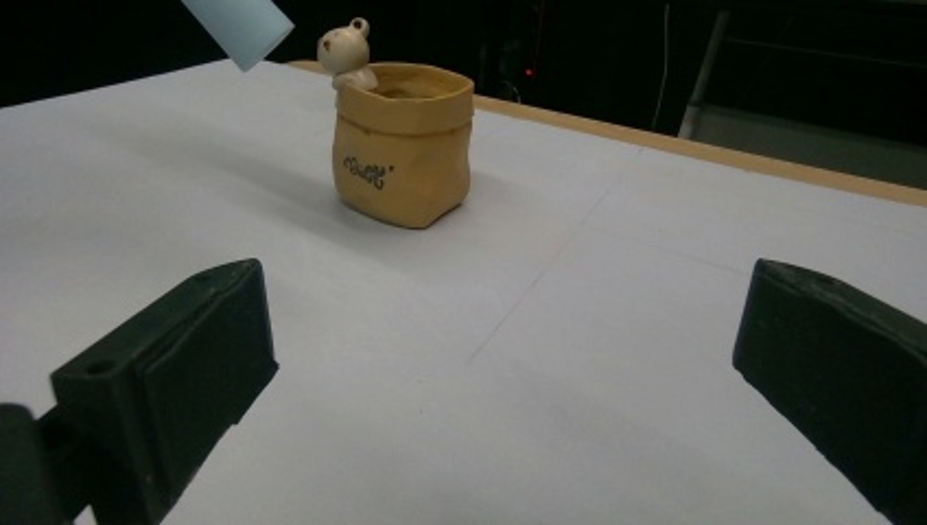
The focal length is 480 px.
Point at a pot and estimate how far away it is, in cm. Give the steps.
Pixel: (403, 141)
Edge pixels: (335, 141), (468, 149)
Size in the image = √((468 − 335)² + (149 − 141)²) = 133 px
Real size ≈ 7.6 cm
Distance from the camera = focal length × real size ÷ size in the image = 480 × 7.6 ÷ 133 = 27.4 cm
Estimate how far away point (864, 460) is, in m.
0.06
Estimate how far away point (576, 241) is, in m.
0.28
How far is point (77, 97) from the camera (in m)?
0.45
